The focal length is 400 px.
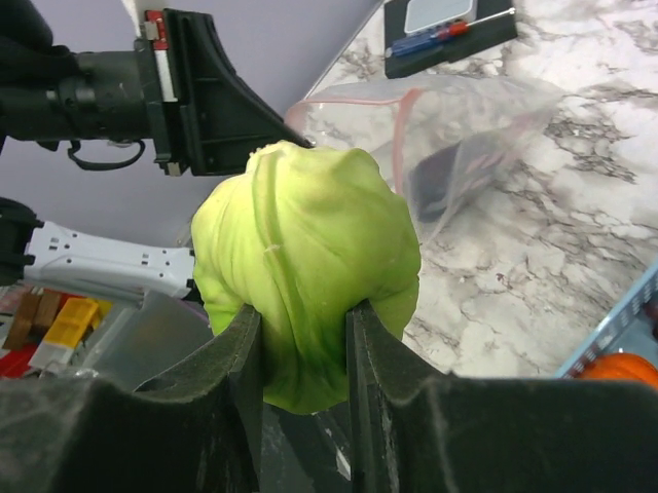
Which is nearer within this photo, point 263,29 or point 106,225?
point 263,29

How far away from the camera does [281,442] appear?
581 millimetres

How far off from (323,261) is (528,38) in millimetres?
596

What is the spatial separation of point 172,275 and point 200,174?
1.034 feet

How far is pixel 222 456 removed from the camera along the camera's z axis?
2.54 inches

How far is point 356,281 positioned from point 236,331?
3.9 centimetres

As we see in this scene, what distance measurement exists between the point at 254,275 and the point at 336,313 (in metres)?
0.03

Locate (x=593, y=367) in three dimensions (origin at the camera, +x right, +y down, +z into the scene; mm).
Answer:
(235, 106, 358)

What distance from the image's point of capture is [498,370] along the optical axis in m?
0.45

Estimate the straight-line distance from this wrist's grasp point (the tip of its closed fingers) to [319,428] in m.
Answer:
0.47

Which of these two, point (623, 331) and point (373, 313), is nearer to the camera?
point (373, 313)

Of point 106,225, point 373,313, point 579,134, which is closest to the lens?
point 373,313

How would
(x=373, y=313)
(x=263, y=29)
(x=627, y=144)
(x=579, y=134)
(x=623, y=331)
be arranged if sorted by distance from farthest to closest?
(x=263, y=29) > (x=579, y=134) > (x=627, y=144) > (x=623, y=331) > (x=373, y=313)

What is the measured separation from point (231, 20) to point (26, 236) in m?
0.47

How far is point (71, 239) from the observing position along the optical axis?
0.50m

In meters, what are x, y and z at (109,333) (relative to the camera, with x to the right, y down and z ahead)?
(-0.526, 0.198, 0.943)

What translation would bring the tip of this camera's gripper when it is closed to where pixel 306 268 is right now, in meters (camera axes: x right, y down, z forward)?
(-0.002, -0.014, -0.030)

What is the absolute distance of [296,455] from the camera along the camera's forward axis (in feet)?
1.84

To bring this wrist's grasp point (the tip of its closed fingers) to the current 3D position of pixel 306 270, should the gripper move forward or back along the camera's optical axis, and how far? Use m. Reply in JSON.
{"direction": "back", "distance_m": 0.030}

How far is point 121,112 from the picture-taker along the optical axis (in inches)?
9.93

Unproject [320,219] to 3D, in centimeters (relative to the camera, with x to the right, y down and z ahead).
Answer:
(-0.4, -0.9, 12.2)

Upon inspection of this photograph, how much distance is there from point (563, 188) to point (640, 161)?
7.7 cm

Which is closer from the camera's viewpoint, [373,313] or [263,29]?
[373,313]

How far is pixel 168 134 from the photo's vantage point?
0.831 ft

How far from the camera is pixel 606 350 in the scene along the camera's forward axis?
38.7cm

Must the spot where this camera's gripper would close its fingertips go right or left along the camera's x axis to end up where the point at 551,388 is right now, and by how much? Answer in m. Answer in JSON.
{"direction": "right", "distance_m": 0.023}

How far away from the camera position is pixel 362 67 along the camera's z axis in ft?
2.39
